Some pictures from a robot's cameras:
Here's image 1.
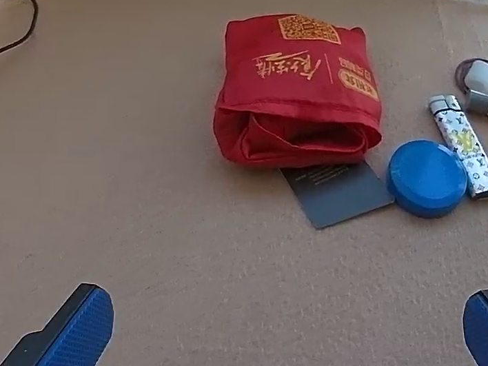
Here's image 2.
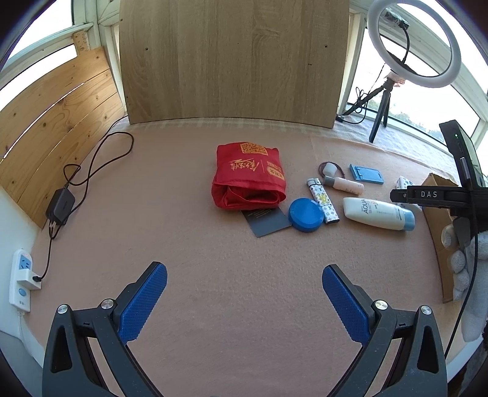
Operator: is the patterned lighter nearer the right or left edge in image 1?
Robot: right
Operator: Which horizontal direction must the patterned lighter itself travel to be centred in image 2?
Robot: left
